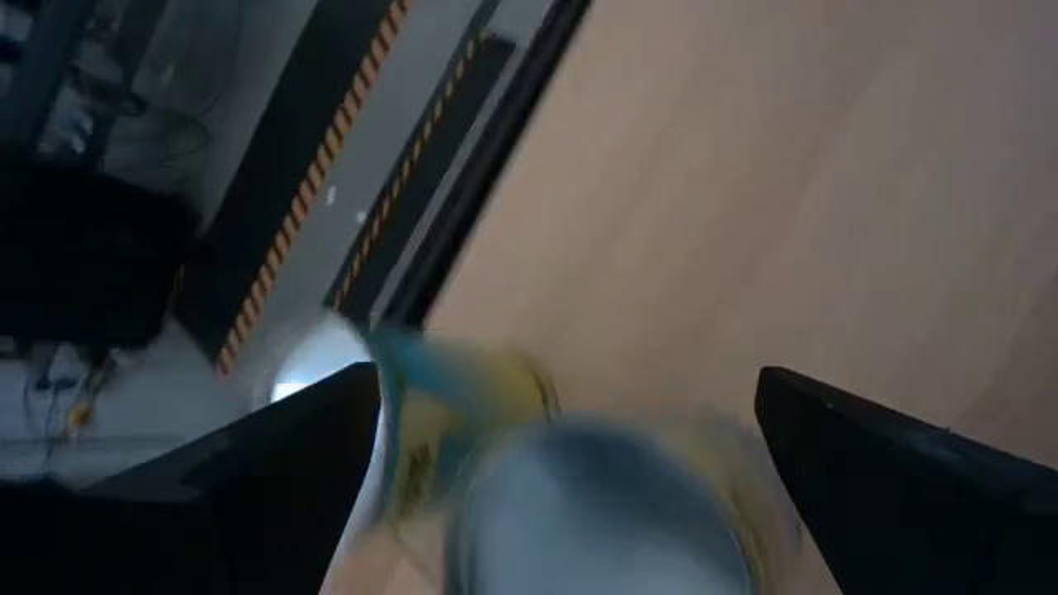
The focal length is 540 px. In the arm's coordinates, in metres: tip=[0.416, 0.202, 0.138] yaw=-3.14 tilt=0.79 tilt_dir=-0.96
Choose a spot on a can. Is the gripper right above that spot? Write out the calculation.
Can: pixel (579, 498)
Where the gripper would land: (700, 420)
Error right in the image ≈ -0.003 m
Error up in the image ≈ -0.020 m
Image right, in the arm's axes = (cos(yaw), sin(yaw)) = (cos(-3.14), sin(-3.14)) = (-1.000, -0.002)
Image up, in the arm's axes = (-sin(yaw), cos(yaw)) = (0.002, -1.000)
Move = error right × image right + error up × image up = -0.003 × (-1.000, -0.002) + (-0.020) × (0.002, -1.000) = (0.003, 0.020) m
Goal = tip + move = (0.416, 0.202) + (0.003, 0.020) = (0.419, 0.222) m
Length of the move = √(0.003² + 0.020²) = 0.02022 m
Lined up (within 0.02 m)? 0.02022 ≥ 0.02, so no
